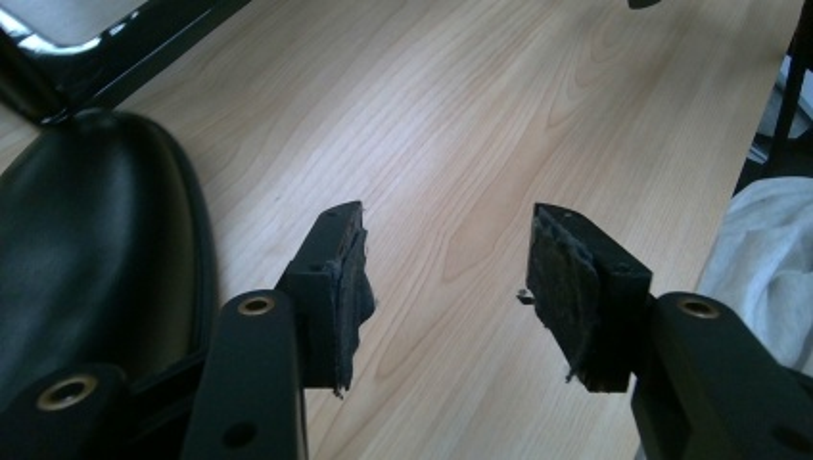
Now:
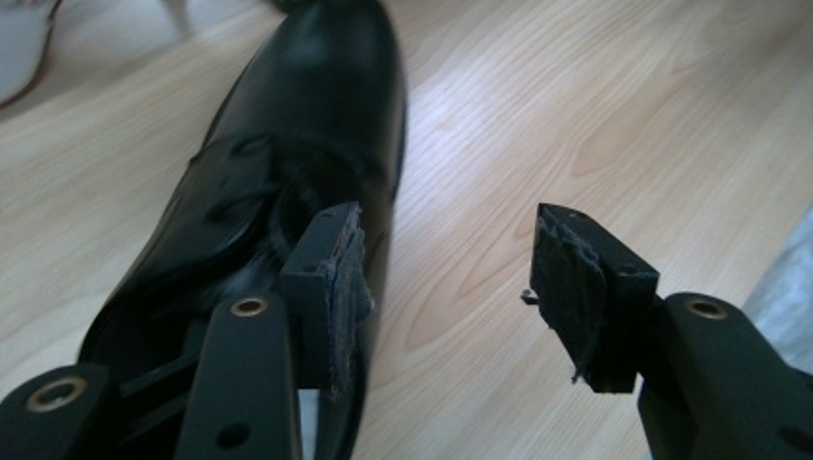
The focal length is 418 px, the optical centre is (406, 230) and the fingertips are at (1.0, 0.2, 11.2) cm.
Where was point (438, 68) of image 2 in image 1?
[263, 175]
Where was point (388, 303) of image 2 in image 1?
out of view
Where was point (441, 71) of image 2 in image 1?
[268, 178]
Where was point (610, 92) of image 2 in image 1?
[479, 166]
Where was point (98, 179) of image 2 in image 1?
out of view
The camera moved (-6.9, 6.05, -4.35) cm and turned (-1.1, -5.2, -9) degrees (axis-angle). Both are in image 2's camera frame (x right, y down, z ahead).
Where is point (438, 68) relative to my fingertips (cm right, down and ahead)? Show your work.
Match in image 1: (263, 175)
Lens distortion: small
With the camera's turn undone = (263, 175) rotated by (1.1, 5.2, 9) degrees = (314, 150)
Shift in x = 314 - 438 = -124 px
Pixels from centre = 314 - 406 = -92 px
Depth = (focal length × move right - pixels from centre × move ahead) / shift = (418 × (-6.9) - (-92) × (-4.35)) / (-124) = (-2884.2 - 400.2) / (-124) = -3284.4 / (-124) = 26.5 cm
Right of the camera = (x - centre x) × depth / focal length = (438 - 406) × 26.5 / 418 = 2.0 cm
Down from the camera = (y - centre y) × depth / focal length = (68 - 230) × 26.5 / 418 = -10.3 cm
From the fingertips = (right, down, depth) - fingertips = (2.0, -10.3, 26.5) - (1.0, 0.2, 11.2) = (1.0, -10.5, 15.3) cm
If I closed now, would that point be between the fingertips? no
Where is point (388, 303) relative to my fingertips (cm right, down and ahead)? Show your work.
Match in image 1: out of view, so can't triangulate
Estimated depth ≈ 21.7 cm
Right of the camera = (x - centre x) × depth / focal length = (388 - 406) × 21.7 / 418 = -0.9 cm
Down from the camera = (y - centre y) × depth / focal length = (303 - 230) × 21.7 / 418 = 3.8 cm
From the fingertips = (right, down, depth) - fingertips = (-0.9, 3.8, 21.7) - (1.0, 0.2, 11.2) = (-1.9, 3.6, 10.5) cm
If I closed now, would that point be between the fingertips? no
